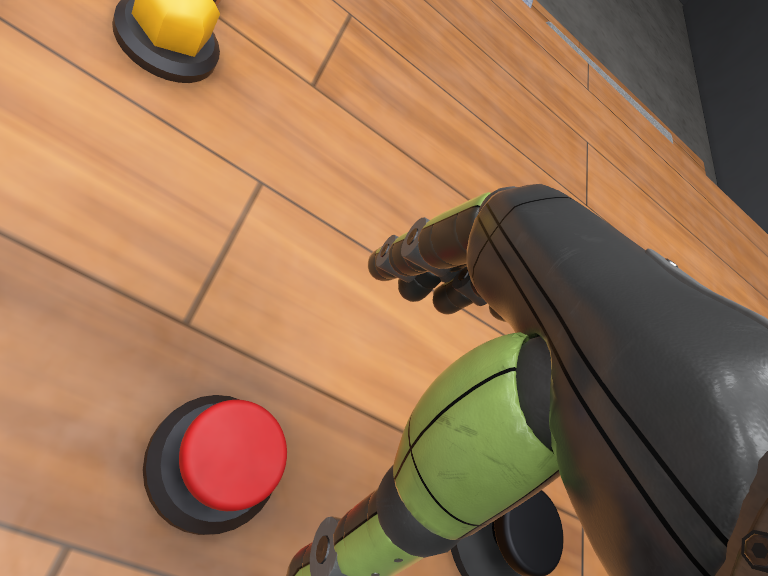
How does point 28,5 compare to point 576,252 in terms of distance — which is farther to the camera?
point 28,5

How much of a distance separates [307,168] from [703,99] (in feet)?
14.46

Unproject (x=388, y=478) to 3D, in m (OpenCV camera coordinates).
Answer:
(0.001, 0.045, 0.124)

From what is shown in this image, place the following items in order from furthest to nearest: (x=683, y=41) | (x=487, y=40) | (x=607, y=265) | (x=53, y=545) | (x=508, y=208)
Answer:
(x=683, y=41) > (x=487, y=40) > (x=53, y=545) > (x=508, y=208) > (x=607, y=265)

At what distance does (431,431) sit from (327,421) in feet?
0.87

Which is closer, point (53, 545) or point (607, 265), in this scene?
point (607, 265)

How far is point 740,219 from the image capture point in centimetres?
100.5

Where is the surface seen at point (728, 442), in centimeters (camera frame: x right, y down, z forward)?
(4.3, 1.9, 6.6)

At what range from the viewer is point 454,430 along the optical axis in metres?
0.10

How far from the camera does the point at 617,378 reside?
0.08 m

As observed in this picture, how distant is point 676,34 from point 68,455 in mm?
5164

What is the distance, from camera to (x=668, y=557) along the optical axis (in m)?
0.07

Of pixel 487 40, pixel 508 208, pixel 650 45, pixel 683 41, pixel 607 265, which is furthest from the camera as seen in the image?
pixel 683 41

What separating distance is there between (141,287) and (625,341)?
0.30m

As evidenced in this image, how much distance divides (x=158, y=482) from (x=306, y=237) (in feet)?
0.66

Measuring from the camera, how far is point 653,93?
3372mm

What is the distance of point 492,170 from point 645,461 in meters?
0.55

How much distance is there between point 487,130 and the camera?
0.62 m

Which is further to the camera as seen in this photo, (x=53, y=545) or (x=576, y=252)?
(x=53, y=545)

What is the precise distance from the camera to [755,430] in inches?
2.58

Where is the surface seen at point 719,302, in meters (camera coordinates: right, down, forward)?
(0.055, 0.002, 0.087)

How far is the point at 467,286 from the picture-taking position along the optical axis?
0.22 metres

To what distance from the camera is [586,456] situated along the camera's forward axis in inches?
3.08
